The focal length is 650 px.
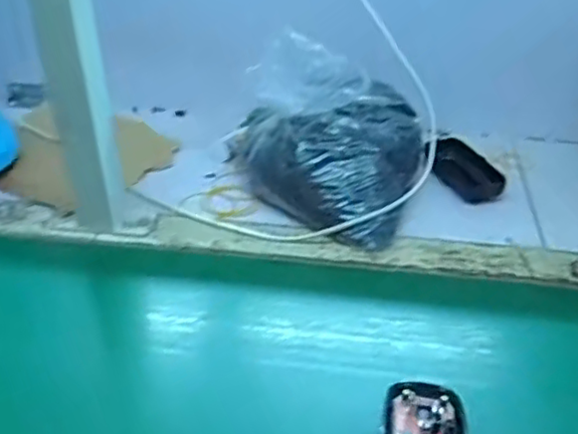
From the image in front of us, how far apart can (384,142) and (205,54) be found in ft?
1.026

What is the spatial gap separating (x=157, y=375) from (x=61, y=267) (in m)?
0.160

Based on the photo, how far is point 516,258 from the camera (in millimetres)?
630

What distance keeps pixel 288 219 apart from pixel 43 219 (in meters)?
0.250

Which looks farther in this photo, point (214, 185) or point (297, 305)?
point (214, 185)

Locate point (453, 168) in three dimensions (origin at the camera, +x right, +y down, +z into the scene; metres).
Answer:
(0.189, -0.056, 0.749)

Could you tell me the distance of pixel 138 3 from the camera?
2.763 feet

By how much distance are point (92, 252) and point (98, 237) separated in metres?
0.017

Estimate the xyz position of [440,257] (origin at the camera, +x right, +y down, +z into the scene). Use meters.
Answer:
(0.146, 0.039, 0.628)

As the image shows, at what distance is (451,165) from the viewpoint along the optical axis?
2.462ft

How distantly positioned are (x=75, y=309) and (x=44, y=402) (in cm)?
10.1

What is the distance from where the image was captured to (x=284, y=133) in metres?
0.682

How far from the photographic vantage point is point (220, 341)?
568 mm

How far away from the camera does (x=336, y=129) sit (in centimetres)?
65.9

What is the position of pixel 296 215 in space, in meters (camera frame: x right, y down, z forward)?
(0.008, -0.002, 0.666)

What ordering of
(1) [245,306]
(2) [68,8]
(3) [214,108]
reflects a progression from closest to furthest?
(2) [68,8]
(1) [245,306]
(3) [214,108]

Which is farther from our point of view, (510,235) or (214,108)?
(214,108)

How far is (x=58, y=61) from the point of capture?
551 mm

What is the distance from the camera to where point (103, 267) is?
0.631 metres

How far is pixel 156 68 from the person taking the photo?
34.32 inches

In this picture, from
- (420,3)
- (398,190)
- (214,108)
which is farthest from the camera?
(420,3)

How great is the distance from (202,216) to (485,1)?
51.7cm
